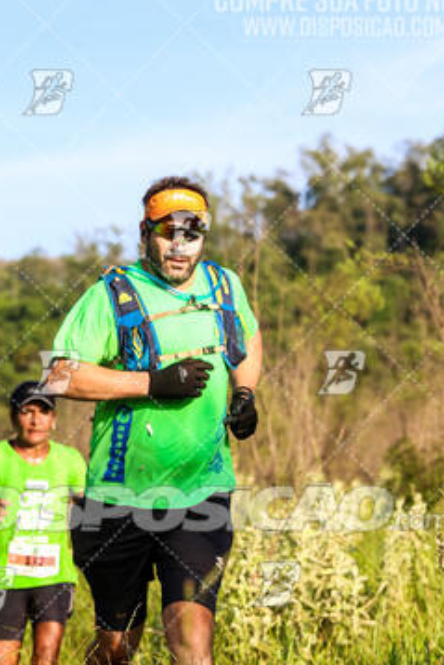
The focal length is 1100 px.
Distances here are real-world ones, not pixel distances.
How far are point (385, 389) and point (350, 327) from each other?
2114 millimetres

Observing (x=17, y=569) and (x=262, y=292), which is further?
(x=262, y=292)

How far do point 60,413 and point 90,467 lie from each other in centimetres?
604

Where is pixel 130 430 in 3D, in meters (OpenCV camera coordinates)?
(-0.33, 0.35, 3.94)

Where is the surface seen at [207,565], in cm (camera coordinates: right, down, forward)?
(-5, 83, 386)

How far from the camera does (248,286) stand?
27.4 ft

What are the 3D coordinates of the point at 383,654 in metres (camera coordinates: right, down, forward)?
(0.66, 1.32, 4.44)

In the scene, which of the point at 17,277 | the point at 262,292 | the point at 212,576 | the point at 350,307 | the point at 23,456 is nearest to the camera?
the point at 212,576

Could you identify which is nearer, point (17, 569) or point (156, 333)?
point (156, 333)

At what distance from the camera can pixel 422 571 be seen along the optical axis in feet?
19.8

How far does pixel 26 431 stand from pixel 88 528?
1688mm

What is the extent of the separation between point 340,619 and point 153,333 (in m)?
1.92

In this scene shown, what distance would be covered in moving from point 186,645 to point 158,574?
1.28 ft

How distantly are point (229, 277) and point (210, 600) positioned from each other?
49.4 inches

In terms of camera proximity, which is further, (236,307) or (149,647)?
(149,647)

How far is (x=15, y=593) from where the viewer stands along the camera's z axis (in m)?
5.34

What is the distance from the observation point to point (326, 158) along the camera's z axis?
328 inches

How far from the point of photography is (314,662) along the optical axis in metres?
4.27

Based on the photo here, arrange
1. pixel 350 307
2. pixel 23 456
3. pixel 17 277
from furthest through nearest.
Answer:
pixel 17 277
pixel 350 307
pixel 23 456

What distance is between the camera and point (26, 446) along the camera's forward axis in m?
5.66

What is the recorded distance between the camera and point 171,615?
3764 mm

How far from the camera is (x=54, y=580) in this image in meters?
5.36

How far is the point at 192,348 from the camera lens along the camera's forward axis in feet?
13.2
